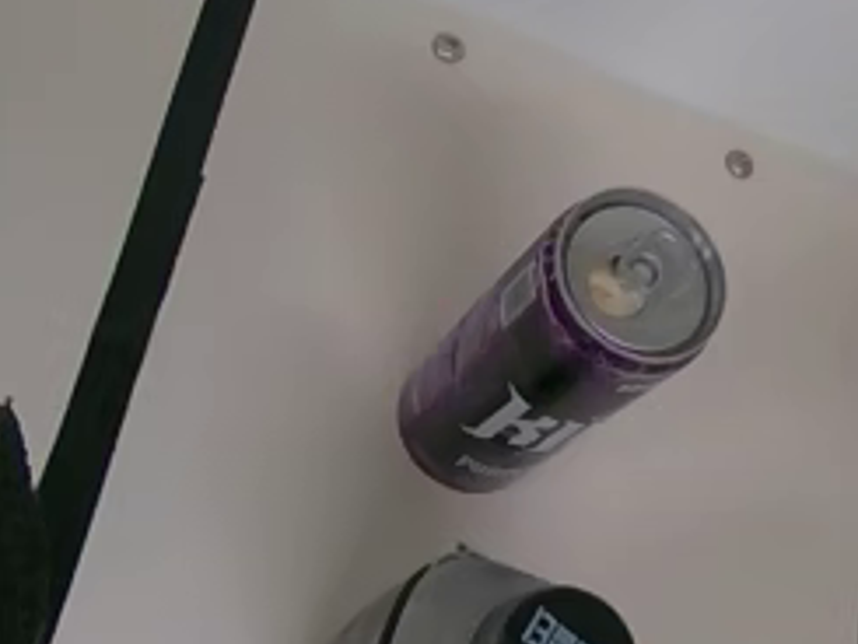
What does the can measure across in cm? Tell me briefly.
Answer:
That'd be about 5.3 centimetres.
